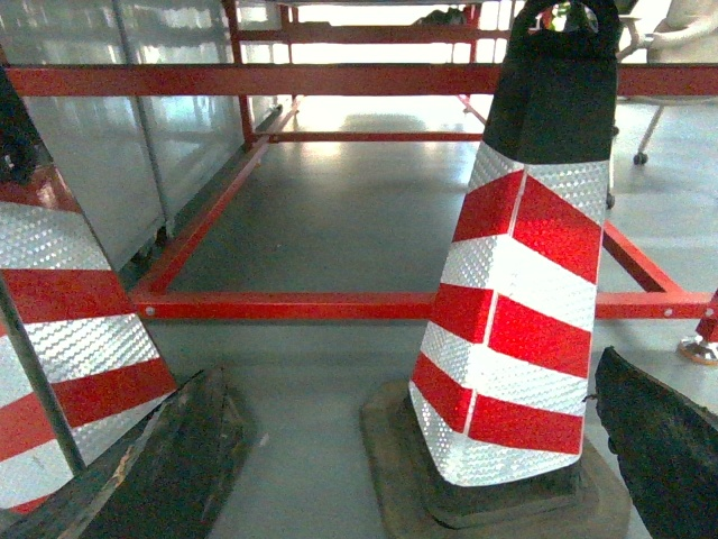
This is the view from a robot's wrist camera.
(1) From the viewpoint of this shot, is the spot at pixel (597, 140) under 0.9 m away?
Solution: Yes
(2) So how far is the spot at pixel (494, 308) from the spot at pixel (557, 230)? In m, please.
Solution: 0.104
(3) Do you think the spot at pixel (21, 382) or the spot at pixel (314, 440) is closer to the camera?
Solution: spot at pixel (21, 382)
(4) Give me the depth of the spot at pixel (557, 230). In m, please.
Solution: 0.469
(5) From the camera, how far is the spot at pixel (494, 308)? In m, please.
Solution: 0.498
